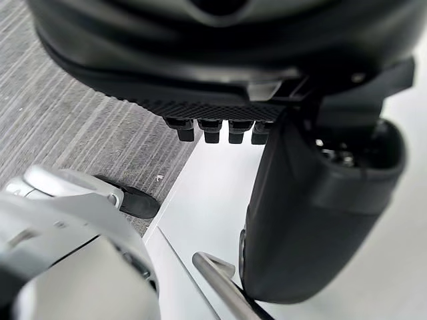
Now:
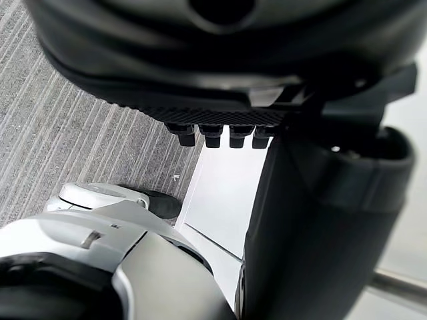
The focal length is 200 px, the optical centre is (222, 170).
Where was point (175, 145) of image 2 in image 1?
[164, 145]
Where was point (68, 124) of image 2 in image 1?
[57, 105]
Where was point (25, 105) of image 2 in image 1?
[17, 77]
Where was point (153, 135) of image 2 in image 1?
[143, 131]
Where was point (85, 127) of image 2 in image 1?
[74, 110]
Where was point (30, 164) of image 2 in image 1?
[9, 138]
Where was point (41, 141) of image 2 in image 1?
[25, 117]
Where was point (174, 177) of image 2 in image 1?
[157, 177]
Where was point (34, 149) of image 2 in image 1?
[16, 124]
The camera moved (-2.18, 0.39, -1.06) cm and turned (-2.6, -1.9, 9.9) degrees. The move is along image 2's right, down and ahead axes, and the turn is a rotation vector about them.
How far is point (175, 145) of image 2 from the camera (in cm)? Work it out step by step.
In image 1: (164, 145)
Lens distortion: small
Without the rotation = (164, 145) rotated by (2.6, 1.9, -9.9) degrees = (167, 146)
Shift in x = 167 - 175 = -8 px, too small to triangulate
Depth by eye ~ 62.5 cm
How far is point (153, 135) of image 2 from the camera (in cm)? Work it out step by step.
In image 1: (143, 131)
Lens distortion: small
Without the rotation = (143, 131) rotated by (2.6, 1.9, -9.9) degrees = (144, 136)
Shift in x = 144 - 153 = -9 px, too small to triangulate
Depth by eye ~ 60.6 cm
